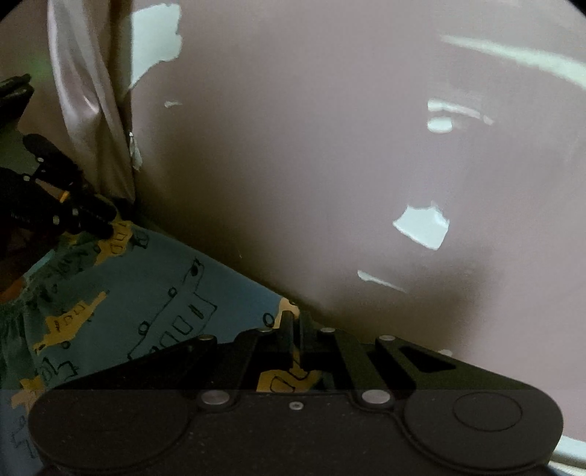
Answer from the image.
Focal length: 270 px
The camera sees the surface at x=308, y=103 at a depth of 13cm.
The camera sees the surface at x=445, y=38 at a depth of 7cm.
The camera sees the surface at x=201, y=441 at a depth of 4cm.
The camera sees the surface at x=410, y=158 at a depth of 11cm.
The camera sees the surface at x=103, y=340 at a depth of 16cm.
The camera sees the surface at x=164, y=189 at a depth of 27cm.
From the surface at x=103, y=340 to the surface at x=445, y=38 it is 27cm.
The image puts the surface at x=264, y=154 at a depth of 17cm.
